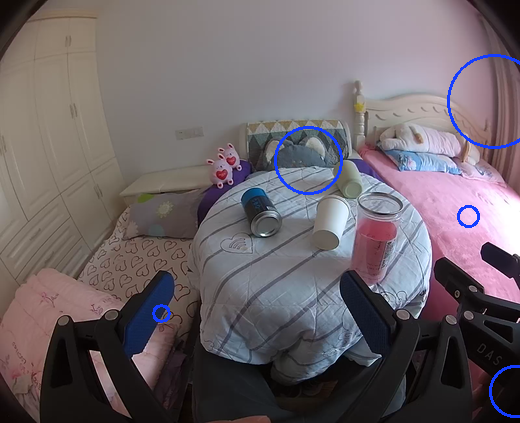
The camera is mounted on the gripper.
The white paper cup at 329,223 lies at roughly 33.6 centimeters from the camera.
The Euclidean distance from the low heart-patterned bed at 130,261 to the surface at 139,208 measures 38.2 centimeters.
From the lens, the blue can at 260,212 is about 37.9 centimeters away.
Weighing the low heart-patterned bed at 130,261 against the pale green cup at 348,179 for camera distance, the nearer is the pale green cup.
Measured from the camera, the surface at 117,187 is 170.8 centimeters away.
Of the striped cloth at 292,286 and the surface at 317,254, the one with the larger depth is the surface at 317,254.
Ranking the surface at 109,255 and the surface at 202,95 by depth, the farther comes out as the surface at 202,95.
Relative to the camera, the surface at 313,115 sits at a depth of 125.9 centimeters.
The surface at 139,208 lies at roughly 120.5 centimeters from the camera.
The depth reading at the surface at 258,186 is 60.0 centimeters.
